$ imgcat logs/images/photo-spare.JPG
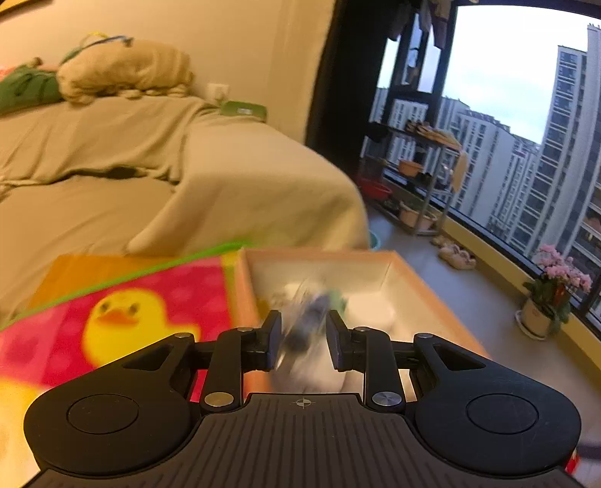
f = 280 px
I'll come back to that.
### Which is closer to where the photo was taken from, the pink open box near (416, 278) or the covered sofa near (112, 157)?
the pink open box

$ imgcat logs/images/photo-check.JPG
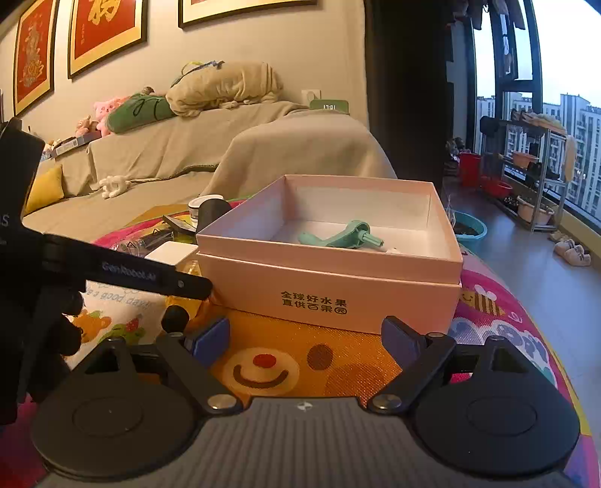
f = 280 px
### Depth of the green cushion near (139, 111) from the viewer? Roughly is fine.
98 cm

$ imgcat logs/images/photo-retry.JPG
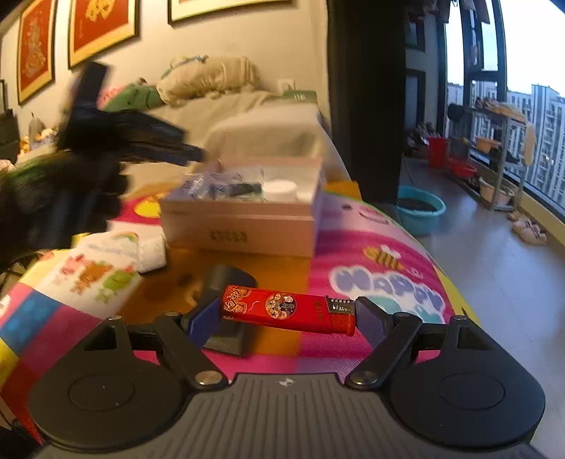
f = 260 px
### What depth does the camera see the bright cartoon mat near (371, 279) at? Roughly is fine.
27 cm

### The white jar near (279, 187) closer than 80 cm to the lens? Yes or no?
yes

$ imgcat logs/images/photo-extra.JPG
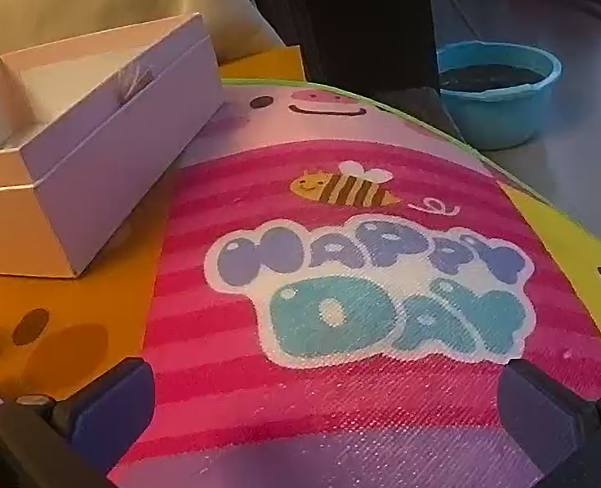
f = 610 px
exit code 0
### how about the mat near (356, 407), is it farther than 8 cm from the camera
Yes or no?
yes

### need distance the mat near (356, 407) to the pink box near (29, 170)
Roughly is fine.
17 cm

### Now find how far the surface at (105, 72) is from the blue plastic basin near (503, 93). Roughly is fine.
103 cm

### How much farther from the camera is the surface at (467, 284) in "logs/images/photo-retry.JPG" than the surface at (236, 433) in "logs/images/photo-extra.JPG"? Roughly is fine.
83 cm

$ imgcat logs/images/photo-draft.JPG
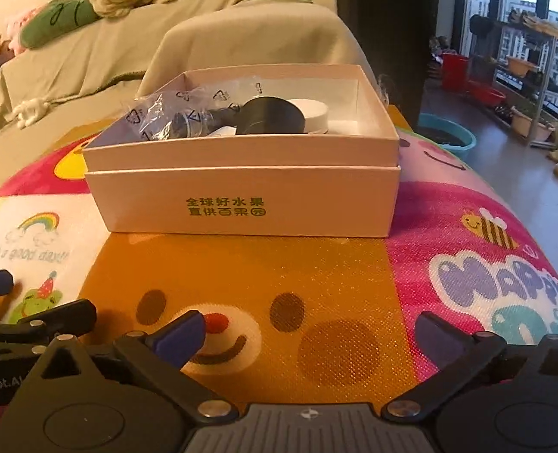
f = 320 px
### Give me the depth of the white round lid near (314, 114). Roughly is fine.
26 cm

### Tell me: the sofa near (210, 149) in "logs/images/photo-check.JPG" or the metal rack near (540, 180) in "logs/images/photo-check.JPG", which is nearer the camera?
the sofa

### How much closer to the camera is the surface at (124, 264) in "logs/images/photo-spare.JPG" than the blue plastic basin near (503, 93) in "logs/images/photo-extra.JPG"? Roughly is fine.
92 cm

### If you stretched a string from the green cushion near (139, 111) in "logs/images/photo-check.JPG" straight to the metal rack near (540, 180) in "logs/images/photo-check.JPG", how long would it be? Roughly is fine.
239 cm

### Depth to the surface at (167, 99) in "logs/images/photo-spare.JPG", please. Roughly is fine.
77 cm

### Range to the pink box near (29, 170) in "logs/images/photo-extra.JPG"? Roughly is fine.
24 cm

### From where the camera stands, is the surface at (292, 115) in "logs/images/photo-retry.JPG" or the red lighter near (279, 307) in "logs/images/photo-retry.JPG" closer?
the red lighter near (279, 307) in "logs/images/photo-retry.JPG"

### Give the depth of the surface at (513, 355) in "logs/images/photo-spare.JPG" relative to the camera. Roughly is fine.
105 cm

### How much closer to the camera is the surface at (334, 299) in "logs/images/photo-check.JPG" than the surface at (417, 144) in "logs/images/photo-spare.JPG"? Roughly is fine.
217 cm

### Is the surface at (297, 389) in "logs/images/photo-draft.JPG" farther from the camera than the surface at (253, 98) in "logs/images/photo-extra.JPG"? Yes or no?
no

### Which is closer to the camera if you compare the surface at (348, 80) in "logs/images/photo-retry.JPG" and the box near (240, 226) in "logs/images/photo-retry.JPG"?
the box near (240, 226) in "logs/images/photo-retry.JPG"

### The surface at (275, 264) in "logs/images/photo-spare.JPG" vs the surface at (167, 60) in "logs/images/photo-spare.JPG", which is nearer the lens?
the surface at (275, 264) in "logs/images/photo-spare.JPG"

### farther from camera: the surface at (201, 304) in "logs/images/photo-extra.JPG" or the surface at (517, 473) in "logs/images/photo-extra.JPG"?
the surface at (201, 304) in "logs/images/photo-extra.JPG"

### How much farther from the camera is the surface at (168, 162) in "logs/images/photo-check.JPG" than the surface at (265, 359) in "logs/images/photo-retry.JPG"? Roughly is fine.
91 cm

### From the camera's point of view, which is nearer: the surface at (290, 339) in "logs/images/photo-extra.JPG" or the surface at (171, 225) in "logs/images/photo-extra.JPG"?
the surface at (290, 339) in "logs/images/photo-extra.JPG"

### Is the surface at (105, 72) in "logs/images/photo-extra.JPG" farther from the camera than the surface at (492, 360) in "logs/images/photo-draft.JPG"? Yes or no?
yes

